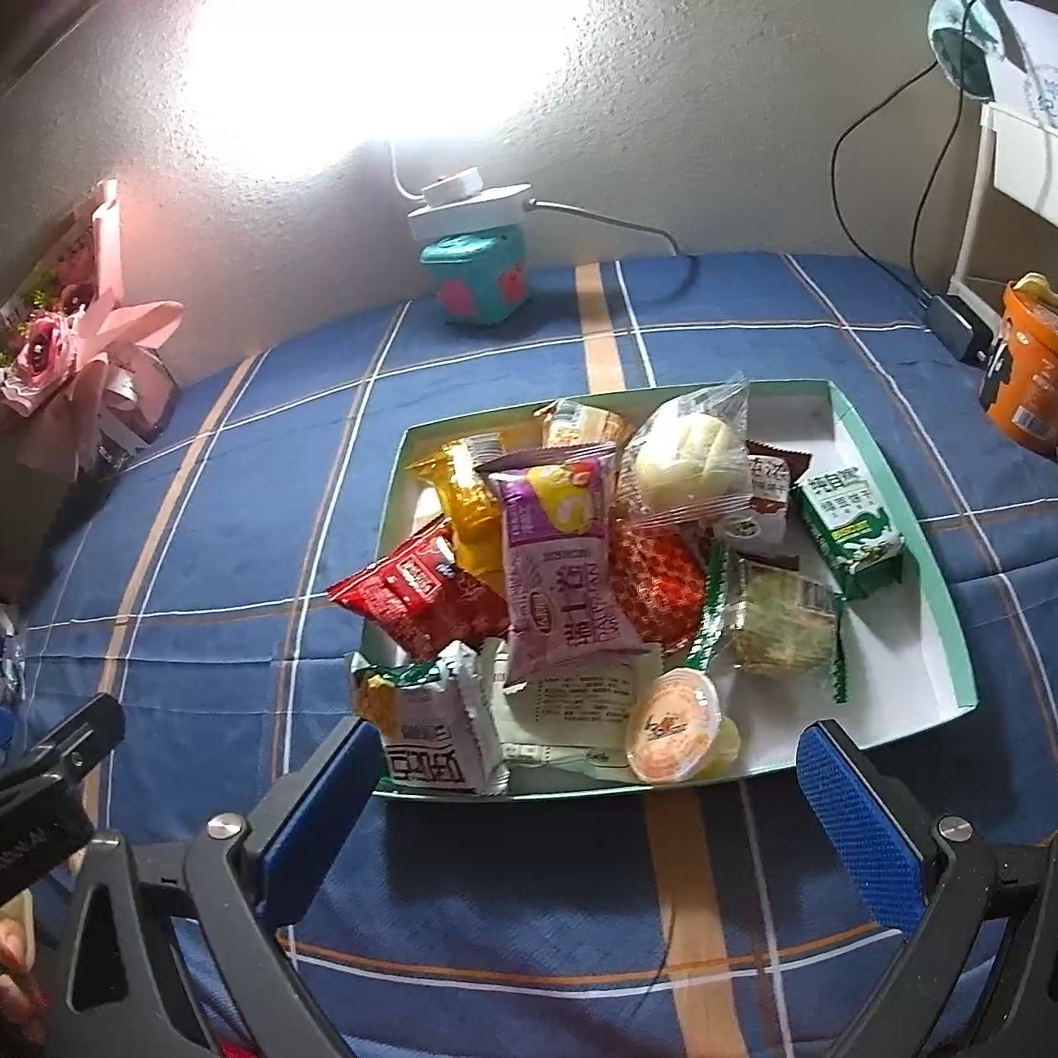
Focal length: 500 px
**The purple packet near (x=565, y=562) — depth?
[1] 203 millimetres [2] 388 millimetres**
1

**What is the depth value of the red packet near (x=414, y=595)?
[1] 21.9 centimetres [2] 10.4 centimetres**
1

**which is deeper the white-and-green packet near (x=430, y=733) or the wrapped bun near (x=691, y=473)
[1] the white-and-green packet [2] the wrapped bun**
2

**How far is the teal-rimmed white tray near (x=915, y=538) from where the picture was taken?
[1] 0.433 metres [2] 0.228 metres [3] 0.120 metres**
2

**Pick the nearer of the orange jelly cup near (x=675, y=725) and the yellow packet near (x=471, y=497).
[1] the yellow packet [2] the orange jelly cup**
2

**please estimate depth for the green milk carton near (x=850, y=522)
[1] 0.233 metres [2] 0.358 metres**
1

